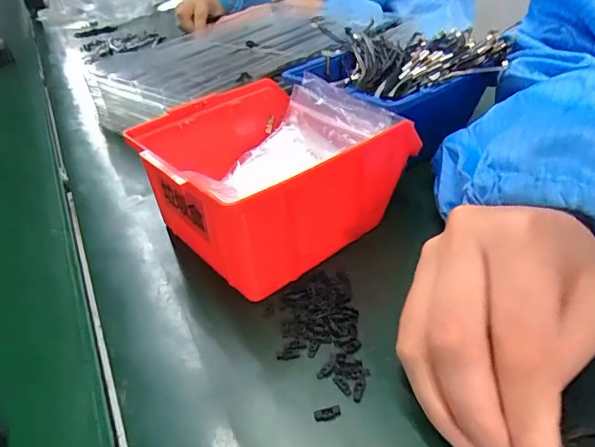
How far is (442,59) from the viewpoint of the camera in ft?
1.010

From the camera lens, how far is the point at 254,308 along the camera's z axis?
0.762 ft

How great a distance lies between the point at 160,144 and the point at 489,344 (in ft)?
0.744

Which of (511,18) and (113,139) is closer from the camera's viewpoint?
(113,139)

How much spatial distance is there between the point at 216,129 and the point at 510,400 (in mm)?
240

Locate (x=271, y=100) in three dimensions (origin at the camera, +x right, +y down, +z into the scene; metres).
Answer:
(-0.019, -0.089, 0.321)

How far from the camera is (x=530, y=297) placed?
143 millimetres

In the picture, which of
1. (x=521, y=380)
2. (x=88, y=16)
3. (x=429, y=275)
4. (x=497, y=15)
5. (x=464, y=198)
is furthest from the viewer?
(x=497, y=15)

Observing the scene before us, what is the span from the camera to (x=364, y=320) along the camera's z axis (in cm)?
22.1

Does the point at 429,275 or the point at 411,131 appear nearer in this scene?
the point at 429,275

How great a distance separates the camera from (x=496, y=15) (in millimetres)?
1476

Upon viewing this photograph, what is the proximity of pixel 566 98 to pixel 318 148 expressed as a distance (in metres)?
0.145

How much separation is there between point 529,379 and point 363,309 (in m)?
0.097

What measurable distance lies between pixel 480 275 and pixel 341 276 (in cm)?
10.1

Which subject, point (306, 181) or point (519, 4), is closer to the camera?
point (306, 181)

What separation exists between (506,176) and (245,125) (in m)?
0.180

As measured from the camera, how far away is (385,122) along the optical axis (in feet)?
0.862

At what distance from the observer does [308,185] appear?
0.209m

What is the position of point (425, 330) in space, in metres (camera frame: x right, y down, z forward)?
(0.045, 0.038, 0.157)

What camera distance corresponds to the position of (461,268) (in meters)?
0.159

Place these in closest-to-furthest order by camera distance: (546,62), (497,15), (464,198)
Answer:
1. (464,198)
2. (546,62)
3. (497,15)

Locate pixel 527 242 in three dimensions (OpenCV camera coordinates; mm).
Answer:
(75, 6, 147)

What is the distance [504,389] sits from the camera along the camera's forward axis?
0.466 ft
